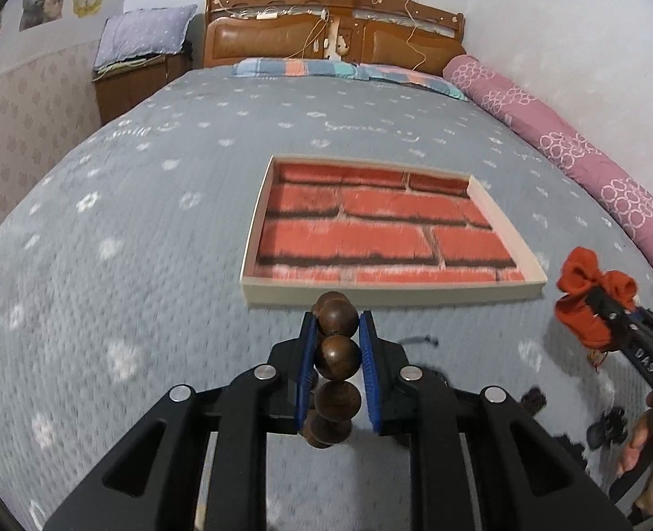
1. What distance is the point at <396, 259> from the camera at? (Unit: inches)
Roughly 11.7 inches.
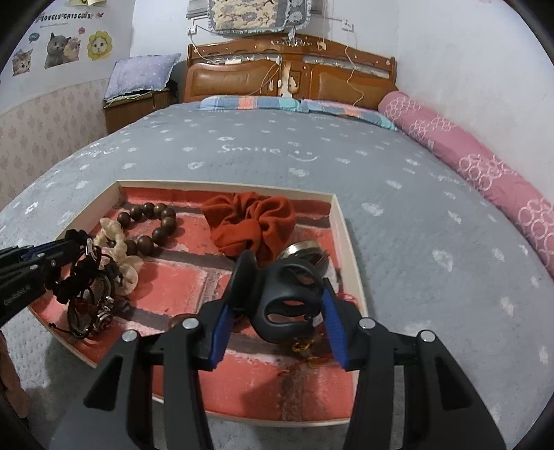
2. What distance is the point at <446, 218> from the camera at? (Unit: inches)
Roughly 12.1 inches.
